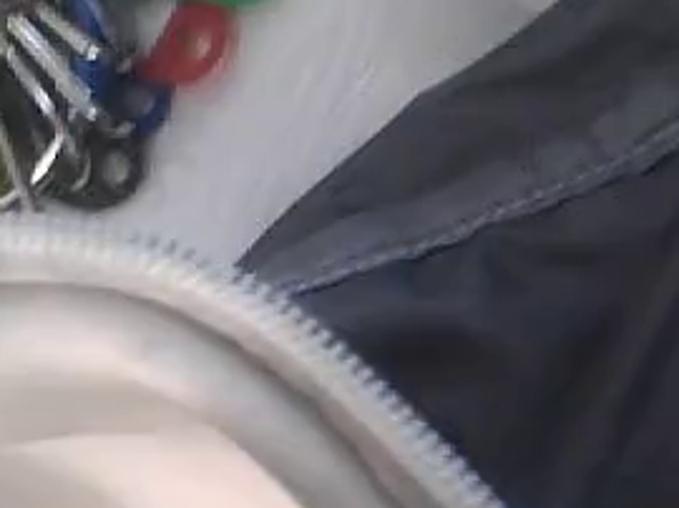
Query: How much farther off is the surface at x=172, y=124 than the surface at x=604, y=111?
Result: 4.5 cm
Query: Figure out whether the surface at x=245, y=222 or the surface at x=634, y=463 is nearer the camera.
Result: the surface at x=634, y=463
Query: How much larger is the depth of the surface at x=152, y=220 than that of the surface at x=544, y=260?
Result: 4.3 cm
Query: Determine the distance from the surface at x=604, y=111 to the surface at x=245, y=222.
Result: 7.8 cm
